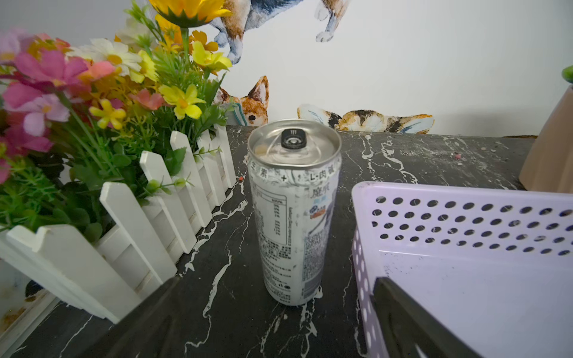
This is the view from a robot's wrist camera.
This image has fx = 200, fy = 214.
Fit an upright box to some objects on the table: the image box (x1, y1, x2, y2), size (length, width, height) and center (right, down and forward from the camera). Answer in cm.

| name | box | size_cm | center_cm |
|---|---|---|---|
| white beverage can | [248, 120, 341, 305] | [5.4, 5.1, 14.4] | [0.6, 3.7, 16.0] |

